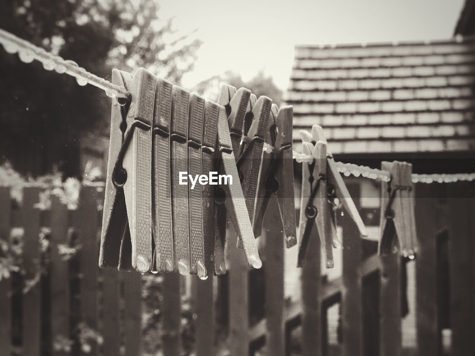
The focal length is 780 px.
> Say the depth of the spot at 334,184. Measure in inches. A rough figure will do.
It's 16 inches away.
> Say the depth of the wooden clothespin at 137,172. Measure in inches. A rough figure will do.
It's 11 inches away.
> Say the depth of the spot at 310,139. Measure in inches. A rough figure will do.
It's 17 inches away.
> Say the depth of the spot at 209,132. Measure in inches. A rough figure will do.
It's 13 inches away.
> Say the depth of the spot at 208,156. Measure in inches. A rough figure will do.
It's 13 inches away.
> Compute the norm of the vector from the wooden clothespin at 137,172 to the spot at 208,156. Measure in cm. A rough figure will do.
Approximately 4 centimetres.
